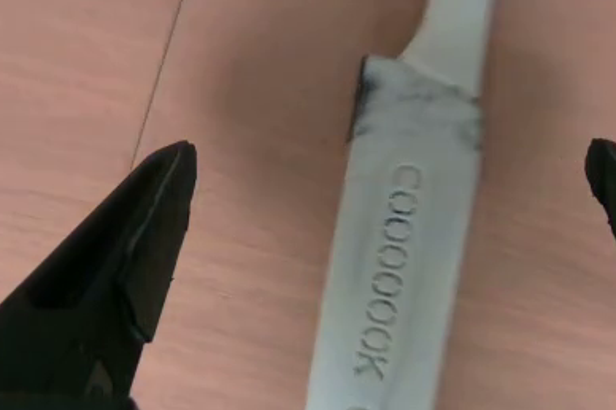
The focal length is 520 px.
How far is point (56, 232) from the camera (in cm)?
19.1
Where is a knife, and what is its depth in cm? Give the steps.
Position in the image: (410, 277)
Endpoints: (350, 151), (478, 173)
Apparent span = √((478 - 350)² + (173 - 151)²) = 130 px
True span ≈ 4.6 cm
Depth = focal length × true span / apparent span = 520 × 4.6 / 130 = 18.4 cm
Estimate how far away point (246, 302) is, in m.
0.189
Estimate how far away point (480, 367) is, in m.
0.188
